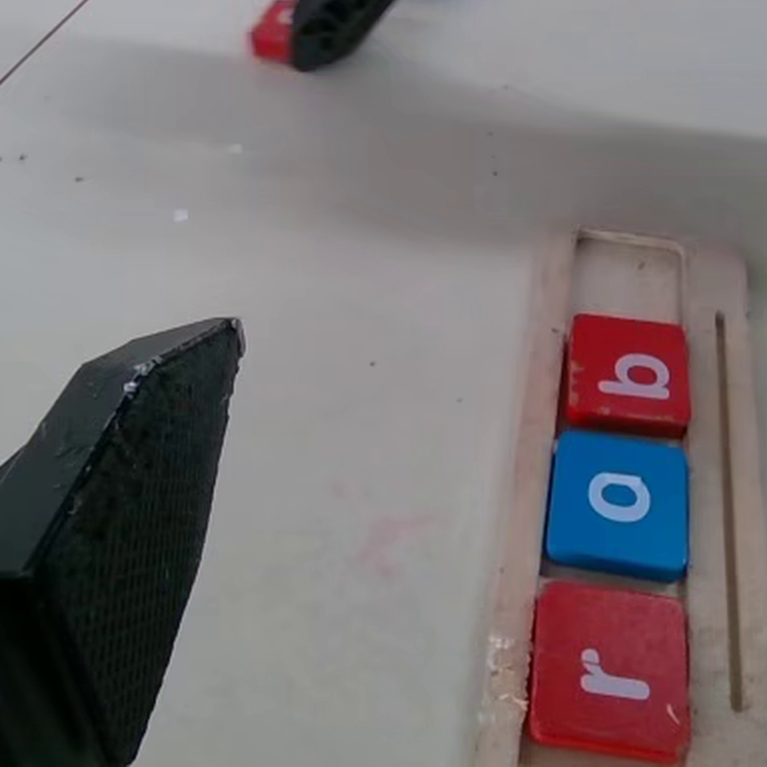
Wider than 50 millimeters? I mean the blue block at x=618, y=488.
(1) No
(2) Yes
1
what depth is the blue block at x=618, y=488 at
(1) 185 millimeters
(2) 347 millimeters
1
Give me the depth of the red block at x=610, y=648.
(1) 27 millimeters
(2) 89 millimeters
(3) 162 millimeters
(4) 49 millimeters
3
